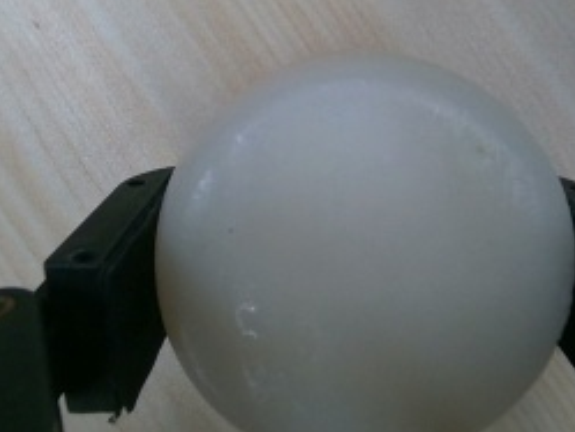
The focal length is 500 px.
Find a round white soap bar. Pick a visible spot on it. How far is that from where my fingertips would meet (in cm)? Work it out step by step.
Where the fingertips would meet: pixel (339, 190), depth ≈ 11.2 cm
Round white soap bar: pixel (366, 248), depth ≈ 7.1 cm
Ahead = object depth − fingertip depth = 7.1 − 11.2 = -4.1 cm
Right of the fingertips ≈ 0.1 cm
Down from the fingertips ≈ 0.6 cm
Distance = √(ahead² + right² + down²) = √((-4.1)² + 0.1² + 0.6²) = 4.1 cm
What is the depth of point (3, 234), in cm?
12.7
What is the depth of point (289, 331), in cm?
7.3
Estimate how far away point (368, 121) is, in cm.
7.1
